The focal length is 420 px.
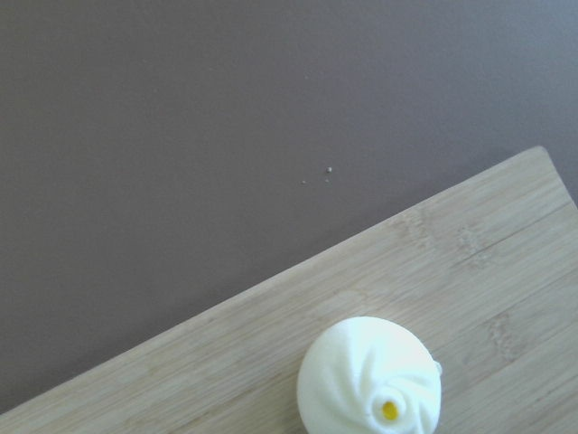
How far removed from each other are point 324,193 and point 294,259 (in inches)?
1.48

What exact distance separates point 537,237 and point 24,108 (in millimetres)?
260

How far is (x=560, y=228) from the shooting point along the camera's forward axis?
8.35 inches

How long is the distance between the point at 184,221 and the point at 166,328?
5.1 cm

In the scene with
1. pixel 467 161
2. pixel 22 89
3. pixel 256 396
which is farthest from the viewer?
pixel 467 161

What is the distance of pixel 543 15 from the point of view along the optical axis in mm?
252

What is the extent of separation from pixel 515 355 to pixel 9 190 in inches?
9.88

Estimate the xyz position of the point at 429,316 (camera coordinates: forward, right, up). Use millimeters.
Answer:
(196, 65, -45)

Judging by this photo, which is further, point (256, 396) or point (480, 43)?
point (480, 43)

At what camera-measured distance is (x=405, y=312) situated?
0.195 metres

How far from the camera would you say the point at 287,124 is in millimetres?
220

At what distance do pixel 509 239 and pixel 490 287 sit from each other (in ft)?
0.088

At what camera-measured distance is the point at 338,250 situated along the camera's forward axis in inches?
7.77

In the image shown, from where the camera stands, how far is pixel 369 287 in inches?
7.70

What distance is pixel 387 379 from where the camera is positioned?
0.158 meters

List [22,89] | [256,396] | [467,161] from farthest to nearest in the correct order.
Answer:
[467,161], [22,89], [256,396]

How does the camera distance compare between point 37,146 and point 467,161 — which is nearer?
point 37,146

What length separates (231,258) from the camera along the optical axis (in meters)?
0.207

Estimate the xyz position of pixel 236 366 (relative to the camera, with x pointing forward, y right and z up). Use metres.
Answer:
(0.183, -0.023, -0.064)

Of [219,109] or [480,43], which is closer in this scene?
[219,109]

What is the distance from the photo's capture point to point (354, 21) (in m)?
0.234

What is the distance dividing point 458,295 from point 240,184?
0.388ft

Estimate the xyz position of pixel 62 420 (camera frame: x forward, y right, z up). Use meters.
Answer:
(0.171, -0.093, -0.083)
